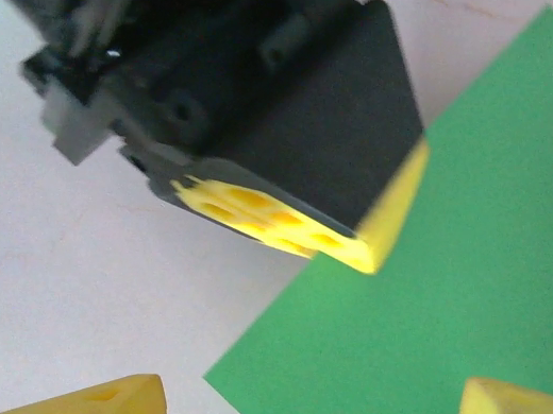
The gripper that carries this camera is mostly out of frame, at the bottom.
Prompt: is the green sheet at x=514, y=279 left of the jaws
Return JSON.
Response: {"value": false}

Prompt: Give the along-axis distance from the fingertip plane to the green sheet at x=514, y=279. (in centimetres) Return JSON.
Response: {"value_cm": 6.4}

